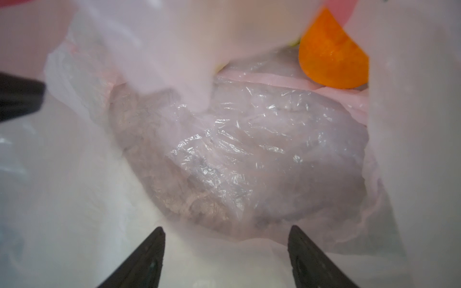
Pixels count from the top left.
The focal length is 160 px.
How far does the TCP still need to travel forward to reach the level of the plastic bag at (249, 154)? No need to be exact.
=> Estimated 7 cm.
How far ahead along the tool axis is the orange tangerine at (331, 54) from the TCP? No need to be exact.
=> Estimated 7 cm.
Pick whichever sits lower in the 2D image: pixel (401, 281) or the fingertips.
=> Pixel (401, 281) is lower in the 2D image.
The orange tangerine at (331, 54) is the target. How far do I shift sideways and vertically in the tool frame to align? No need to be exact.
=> The gripper should go 7 cm right and 9 cm up.
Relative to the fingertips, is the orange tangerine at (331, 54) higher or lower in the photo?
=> The orange tangerine at (331, 54) is higher in the photo.
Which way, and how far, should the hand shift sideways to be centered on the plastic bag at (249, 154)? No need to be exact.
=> From here, 2 cm right.
